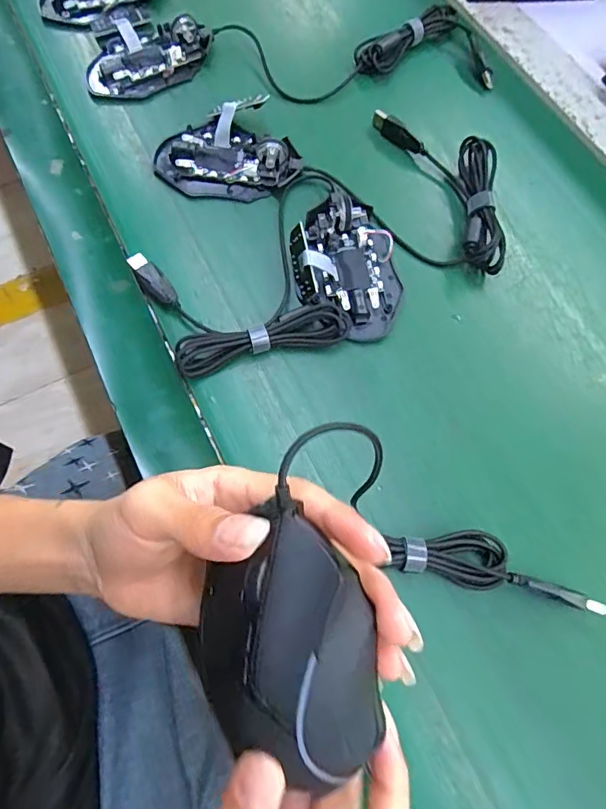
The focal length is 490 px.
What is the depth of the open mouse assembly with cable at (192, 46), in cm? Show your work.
Edges: (89, 66), (481, 51)
Actual size ≈ 35.5 cm
Size in the image = √((481 - 89)² + (66 - 51)²) = 392 px
Distance from the camera = focal length × actual size / size in the image = 490 × 35.5 / 392 = 44.4 cm
